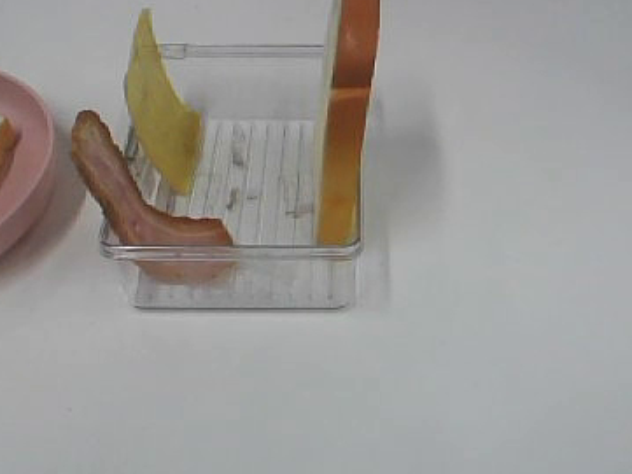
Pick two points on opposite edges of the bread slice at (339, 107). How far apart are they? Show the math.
Actual size ~ 2.2 cm
Endpoints: (321, 105), (366, 110)
Size in the image = sqrt((366 - 321)**2 + (110 - 105)**2) = 45 px
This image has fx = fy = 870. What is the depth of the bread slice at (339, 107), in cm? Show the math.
Distance = focal length * actual size / size in the image = 870 * 2.2 / 45 = 42.5 cm
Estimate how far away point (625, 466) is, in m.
0.412
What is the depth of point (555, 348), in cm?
46.0
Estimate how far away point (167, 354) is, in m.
0.458
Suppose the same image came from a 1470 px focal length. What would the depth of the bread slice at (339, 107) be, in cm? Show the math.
Distance = focal length * actual size / size in the image = 1470 * 2.2 / 45 = 71.9 cm
